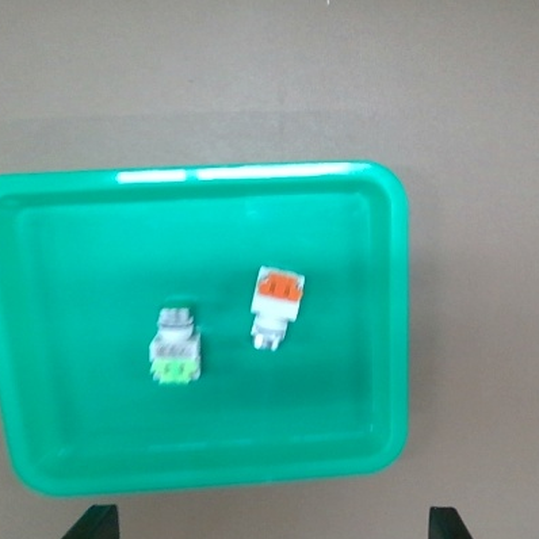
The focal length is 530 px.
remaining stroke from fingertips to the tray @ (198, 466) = 282 mm
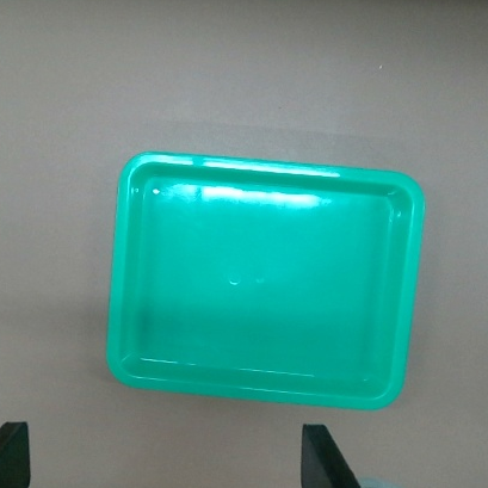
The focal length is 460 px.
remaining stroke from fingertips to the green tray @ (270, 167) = 350 mm
